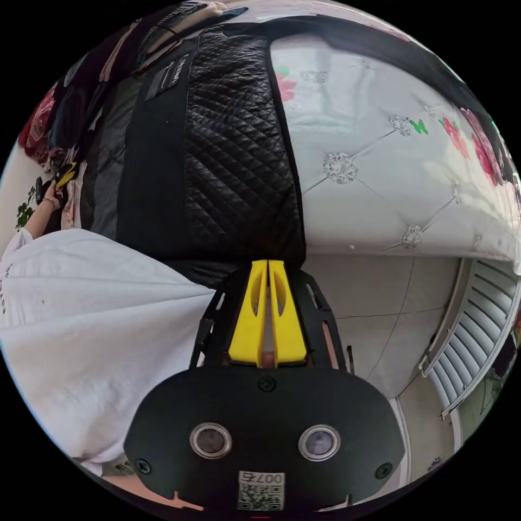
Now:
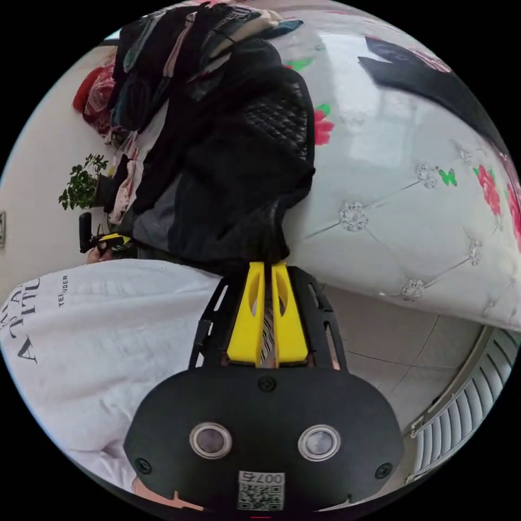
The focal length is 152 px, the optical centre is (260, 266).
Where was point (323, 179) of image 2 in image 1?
moved
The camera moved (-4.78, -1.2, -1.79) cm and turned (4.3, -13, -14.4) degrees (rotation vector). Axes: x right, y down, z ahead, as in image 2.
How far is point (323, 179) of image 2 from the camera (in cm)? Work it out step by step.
Same point in image 1: it moved, so can't triangulate
Depth ≈ 16.4 cm
